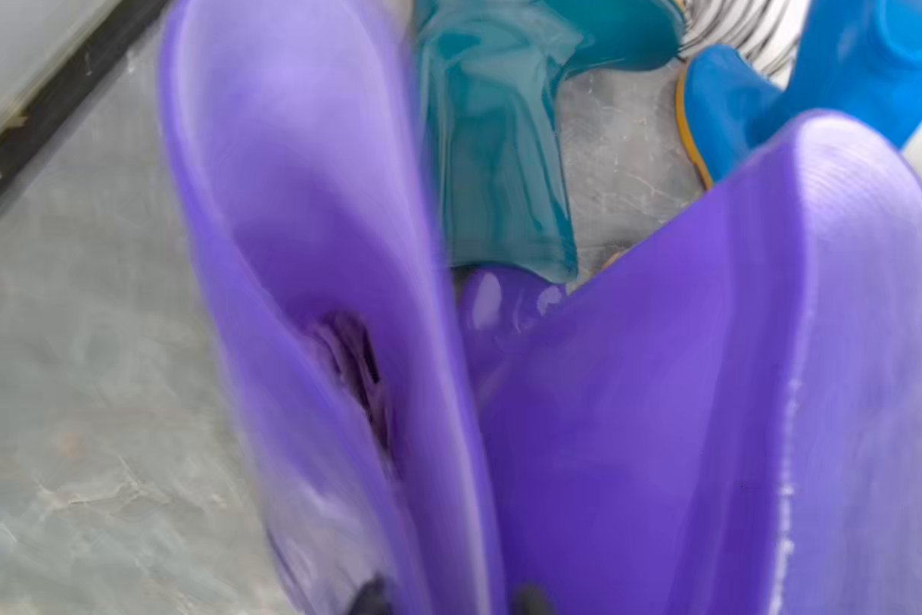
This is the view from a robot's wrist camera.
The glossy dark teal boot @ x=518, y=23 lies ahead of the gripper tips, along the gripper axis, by 394 millimeters.
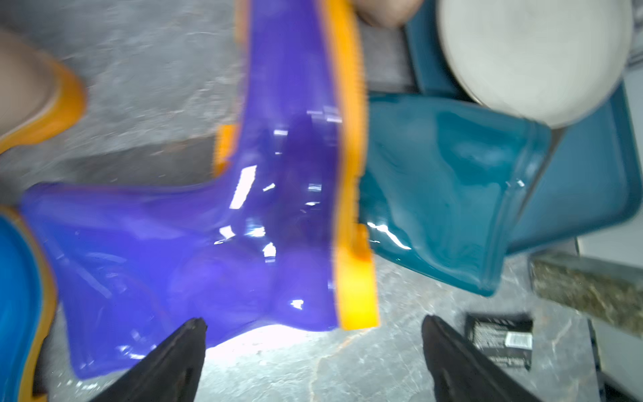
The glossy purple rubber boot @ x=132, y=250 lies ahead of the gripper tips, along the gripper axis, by 76 millimeters.
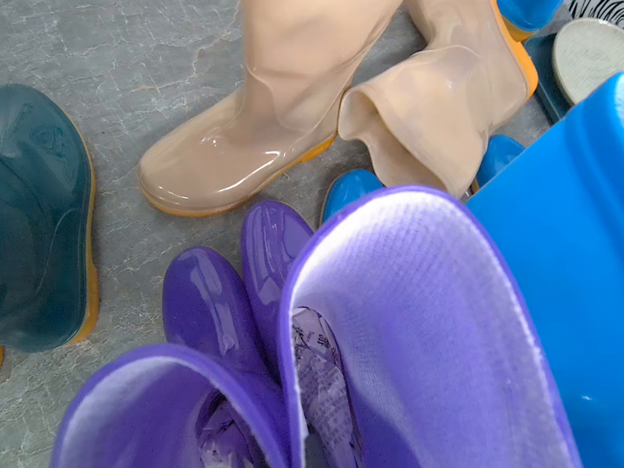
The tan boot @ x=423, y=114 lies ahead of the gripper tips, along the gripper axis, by 306 millimeters.
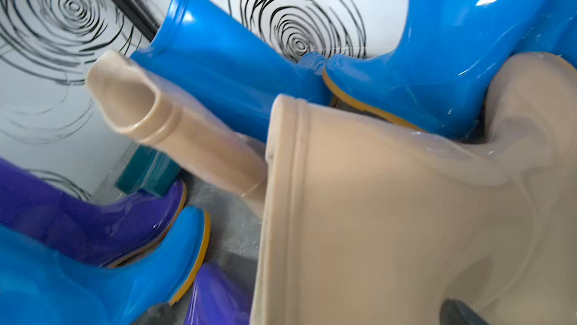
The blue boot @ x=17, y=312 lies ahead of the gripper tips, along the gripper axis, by 108 millimeters.
